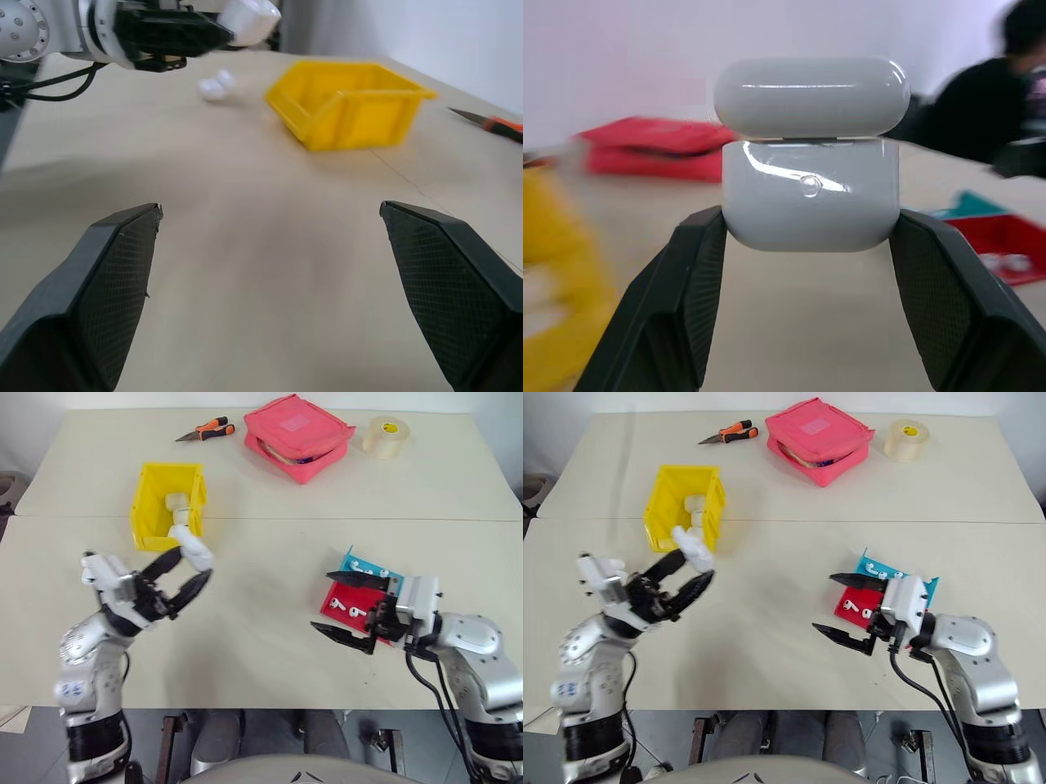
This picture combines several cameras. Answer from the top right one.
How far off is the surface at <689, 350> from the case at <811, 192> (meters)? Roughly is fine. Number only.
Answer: 0.05
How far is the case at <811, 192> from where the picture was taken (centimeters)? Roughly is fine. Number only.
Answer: 9
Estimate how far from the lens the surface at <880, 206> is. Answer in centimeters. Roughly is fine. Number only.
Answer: 8
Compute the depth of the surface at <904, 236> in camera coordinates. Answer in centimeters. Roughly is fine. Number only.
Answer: 9
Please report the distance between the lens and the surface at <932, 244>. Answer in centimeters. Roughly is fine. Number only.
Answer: 7
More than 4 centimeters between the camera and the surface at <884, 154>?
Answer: Yes
